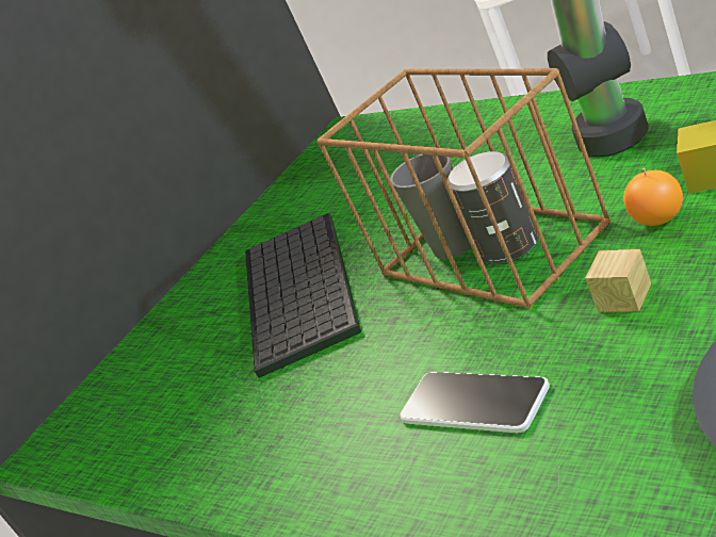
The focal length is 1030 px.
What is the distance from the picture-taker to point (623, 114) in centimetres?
125.5

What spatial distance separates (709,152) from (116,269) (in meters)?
0.77

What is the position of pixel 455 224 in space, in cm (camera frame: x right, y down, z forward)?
(11.4, -5.2, 119.4)

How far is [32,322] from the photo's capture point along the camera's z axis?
1292mm

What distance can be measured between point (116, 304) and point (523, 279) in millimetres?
576

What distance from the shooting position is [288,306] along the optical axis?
1.25m

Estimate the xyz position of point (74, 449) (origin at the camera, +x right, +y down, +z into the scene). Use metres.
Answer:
(-0.336, 0.214, 1.221)

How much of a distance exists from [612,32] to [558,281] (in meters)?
0.33

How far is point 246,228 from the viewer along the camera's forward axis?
4.999ft

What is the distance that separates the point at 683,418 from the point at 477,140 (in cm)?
32.3

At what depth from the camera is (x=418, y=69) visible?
1202 millimetres

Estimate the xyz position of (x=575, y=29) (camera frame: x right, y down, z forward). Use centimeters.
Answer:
(25.1, -27.6, 117.8)

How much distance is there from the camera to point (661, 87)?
1.35m

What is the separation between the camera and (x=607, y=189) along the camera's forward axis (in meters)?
1.20

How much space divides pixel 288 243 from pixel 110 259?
0.24 meters

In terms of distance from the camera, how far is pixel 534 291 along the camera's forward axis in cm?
109.5

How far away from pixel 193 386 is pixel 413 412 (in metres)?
0.34

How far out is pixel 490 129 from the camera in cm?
99.6
